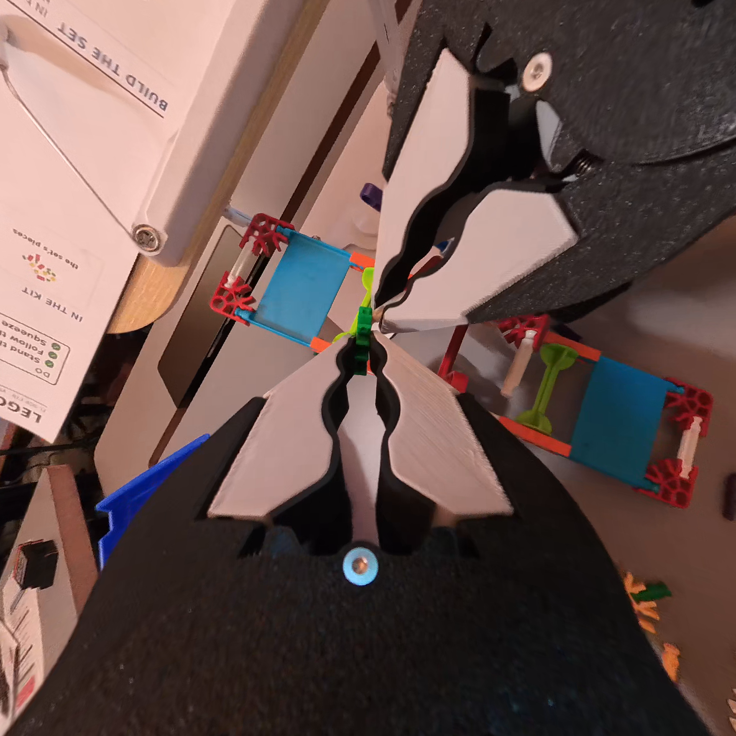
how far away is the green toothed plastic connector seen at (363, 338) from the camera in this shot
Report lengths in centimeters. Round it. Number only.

14

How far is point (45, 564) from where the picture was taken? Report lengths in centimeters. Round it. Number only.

47

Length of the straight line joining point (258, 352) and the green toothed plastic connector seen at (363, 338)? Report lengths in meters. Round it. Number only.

0.26

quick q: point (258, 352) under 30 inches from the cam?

Yes

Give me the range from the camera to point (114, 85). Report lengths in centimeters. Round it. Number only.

13

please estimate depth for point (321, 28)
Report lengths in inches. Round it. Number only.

14

